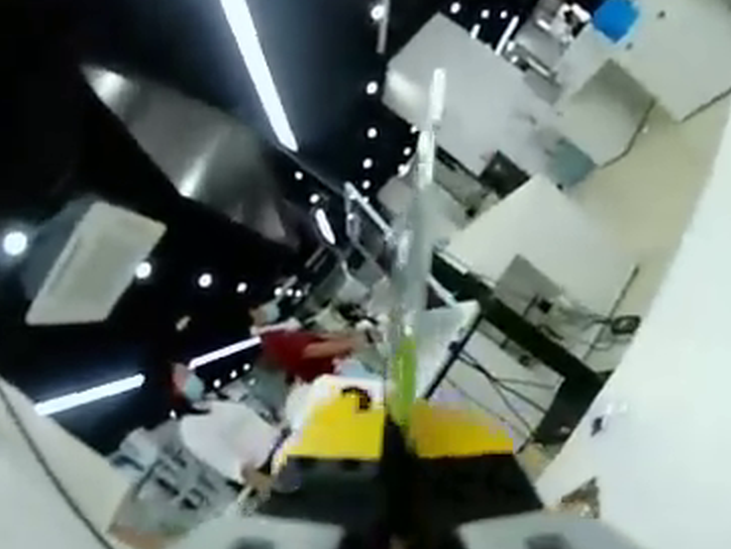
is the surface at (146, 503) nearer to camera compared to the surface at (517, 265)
No
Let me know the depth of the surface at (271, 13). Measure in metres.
2.52 meters
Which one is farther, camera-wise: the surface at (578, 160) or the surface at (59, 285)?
The surface at (578, 160)
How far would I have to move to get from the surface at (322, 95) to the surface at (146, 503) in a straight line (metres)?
5.78 meters
